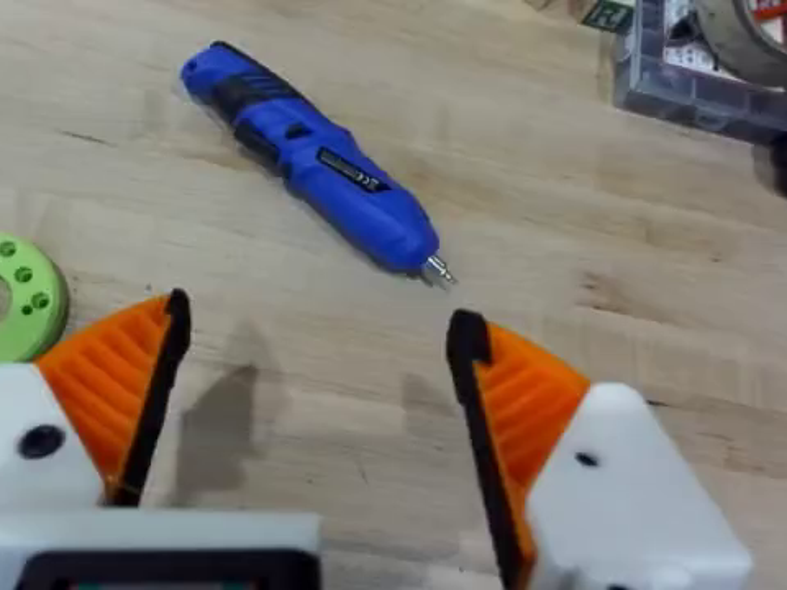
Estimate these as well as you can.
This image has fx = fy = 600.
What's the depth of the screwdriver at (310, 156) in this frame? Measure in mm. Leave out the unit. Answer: 374
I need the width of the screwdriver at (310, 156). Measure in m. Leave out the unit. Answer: 0.051
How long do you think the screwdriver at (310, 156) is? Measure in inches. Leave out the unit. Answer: 8.8
